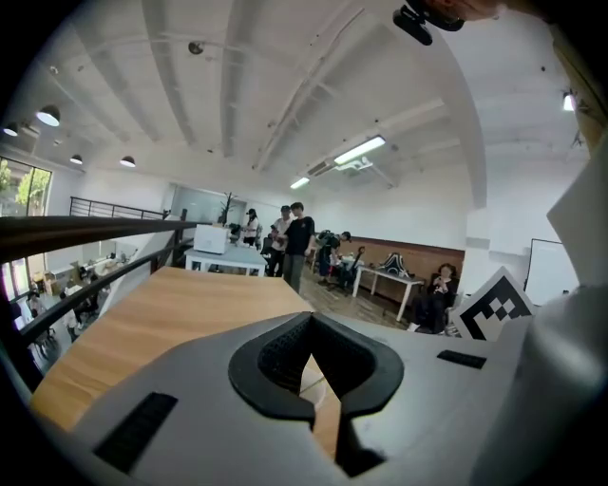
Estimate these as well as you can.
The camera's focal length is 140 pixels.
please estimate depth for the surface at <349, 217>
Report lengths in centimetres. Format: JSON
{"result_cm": 424.8}
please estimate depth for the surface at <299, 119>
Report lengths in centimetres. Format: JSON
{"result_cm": 236.4}
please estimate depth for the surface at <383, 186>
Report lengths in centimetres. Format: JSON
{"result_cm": 332.7}
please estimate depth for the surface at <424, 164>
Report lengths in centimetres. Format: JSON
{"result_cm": 233.9}
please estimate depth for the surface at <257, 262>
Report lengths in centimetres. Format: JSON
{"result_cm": 140.0}
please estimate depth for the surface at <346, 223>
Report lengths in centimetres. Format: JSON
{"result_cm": 432.0}
